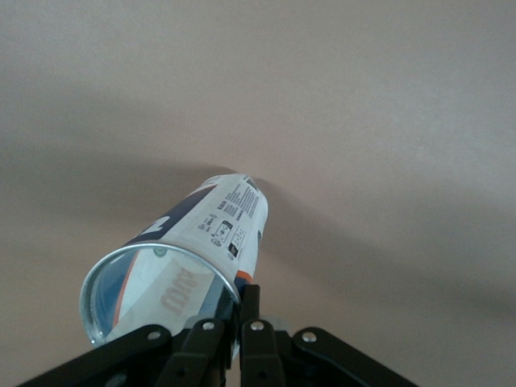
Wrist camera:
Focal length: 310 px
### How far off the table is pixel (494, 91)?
Its height is 0 mm.

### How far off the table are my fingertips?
I'd estimate 205 mm.

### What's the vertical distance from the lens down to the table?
It's 348 mm up.

